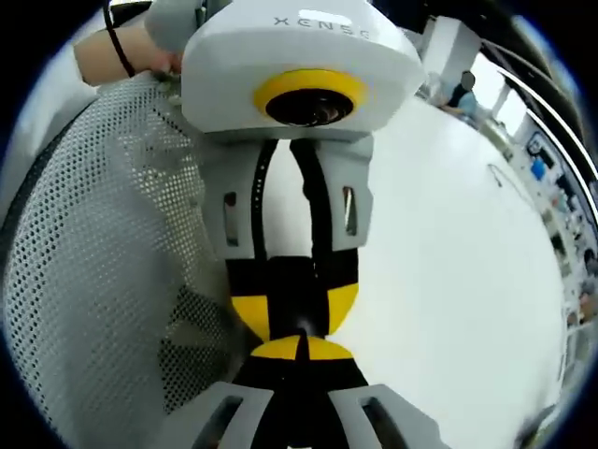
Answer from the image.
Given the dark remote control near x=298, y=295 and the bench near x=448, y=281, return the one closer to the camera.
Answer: The dark remote control.
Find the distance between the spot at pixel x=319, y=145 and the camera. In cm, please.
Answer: 7.8cm.
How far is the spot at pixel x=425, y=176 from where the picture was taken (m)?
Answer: 0.257m.
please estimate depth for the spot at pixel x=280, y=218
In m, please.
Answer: 0.187m.
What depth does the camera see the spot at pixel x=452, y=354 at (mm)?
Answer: 132mm.
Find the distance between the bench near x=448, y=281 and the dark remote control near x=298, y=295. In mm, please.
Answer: 177mm.
